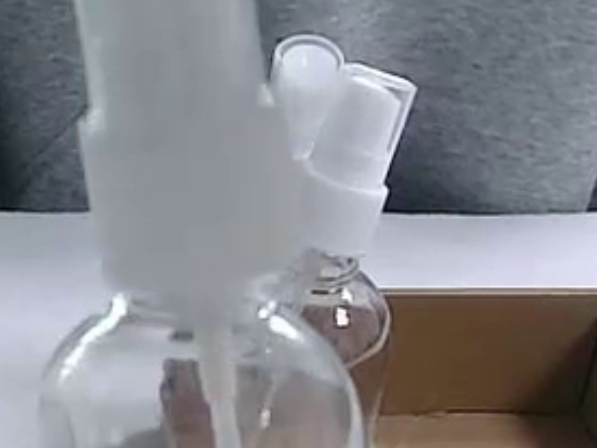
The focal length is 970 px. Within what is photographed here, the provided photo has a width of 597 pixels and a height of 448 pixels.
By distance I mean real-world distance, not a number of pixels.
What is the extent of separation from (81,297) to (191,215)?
0.348m

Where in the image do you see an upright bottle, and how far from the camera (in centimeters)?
[189, 444], 10.9 centimeters

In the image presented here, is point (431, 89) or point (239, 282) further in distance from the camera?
point (431, 89)

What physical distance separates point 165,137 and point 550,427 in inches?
13.12

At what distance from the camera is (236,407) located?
0.110m

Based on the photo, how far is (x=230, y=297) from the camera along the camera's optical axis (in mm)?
110

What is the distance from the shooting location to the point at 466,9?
544 mm

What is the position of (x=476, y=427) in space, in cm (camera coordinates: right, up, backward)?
(7.2, -8.2, -40.0)

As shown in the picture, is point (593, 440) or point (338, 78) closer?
point (338, 78)

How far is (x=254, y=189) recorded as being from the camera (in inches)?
4.31

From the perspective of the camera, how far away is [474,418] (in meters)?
0.404

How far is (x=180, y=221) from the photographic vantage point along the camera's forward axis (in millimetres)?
108

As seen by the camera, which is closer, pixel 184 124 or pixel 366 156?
pixel 184 124

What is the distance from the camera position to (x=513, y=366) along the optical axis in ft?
1.303

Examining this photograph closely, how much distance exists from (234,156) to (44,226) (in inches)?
16.06

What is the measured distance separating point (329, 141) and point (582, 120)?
0.371m

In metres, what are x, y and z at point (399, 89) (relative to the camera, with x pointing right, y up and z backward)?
(0.024, 0.032, -0.246)

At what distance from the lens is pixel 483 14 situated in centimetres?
54.7
